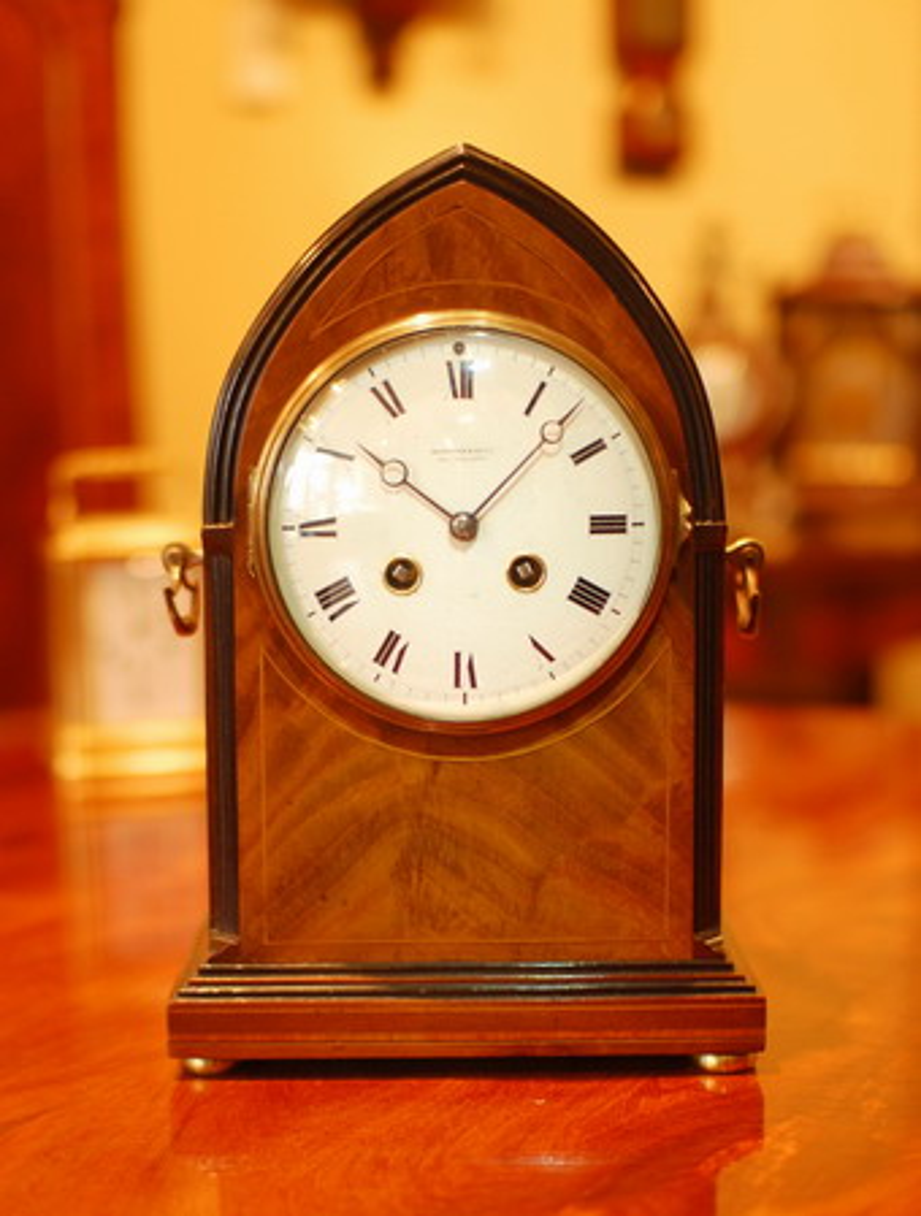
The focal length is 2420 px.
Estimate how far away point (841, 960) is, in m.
0.88
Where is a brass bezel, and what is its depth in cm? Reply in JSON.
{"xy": [472, 727], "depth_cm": 76.8}
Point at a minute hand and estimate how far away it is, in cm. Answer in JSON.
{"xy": [526, 461], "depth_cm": 76.6}
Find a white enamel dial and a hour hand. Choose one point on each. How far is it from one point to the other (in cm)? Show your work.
White enamel dial: pixel (464, 524), depth ~ 76.5 cm
Hour hand: pixel (402, 478), depth ~ 76.6 cm
Gap across the image ~ 2.5 cm
Depth gap = 76.6 - 76.5 = 0.1 cm
Total distance = sqrt(gap across the image**2 + depth gap**2) = sqrt(2.5**2 + 0.1**2) = 2.5 cm
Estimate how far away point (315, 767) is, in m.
0.78
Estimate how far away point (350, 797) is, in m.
0.78
